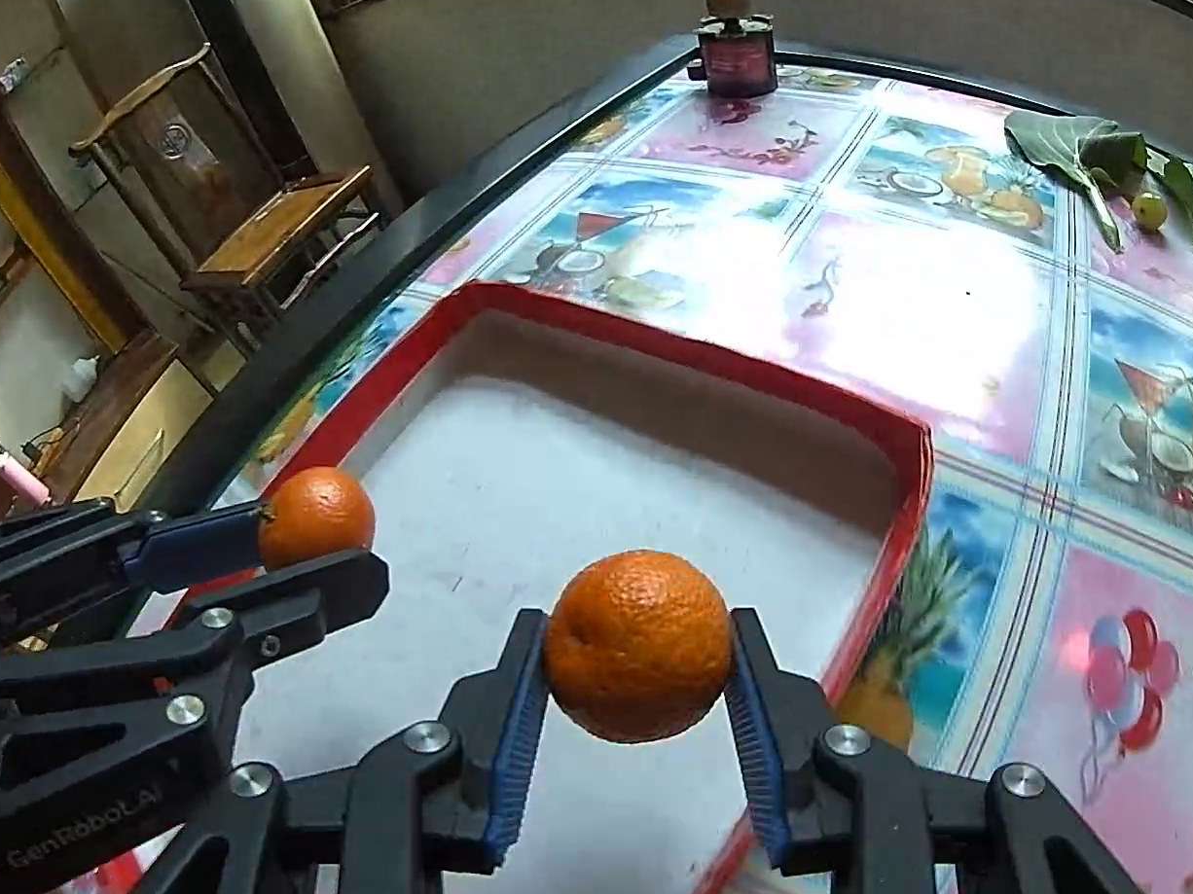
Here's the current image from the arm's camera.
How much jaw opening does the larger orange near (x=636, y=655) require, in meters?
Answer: 0.033 m
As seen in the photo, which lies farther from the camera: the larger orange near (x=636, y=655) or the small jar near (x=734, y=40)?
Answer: the small jar
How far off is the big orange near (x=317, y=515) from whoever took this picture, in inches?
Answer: 5.3 in
